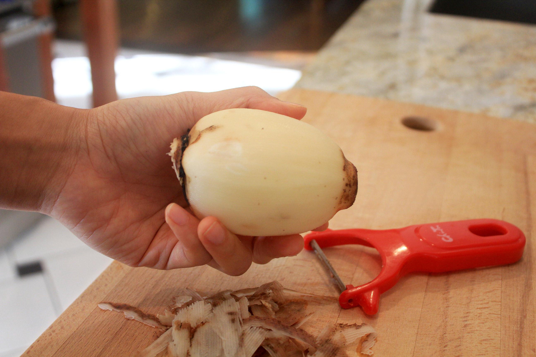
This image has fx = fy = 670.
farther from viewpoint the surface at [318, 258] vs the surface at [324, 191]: the surface at [318, 258]
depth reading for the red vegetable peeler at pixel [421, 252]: 38.7 cm
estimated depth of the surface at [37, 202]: 38.6 cm
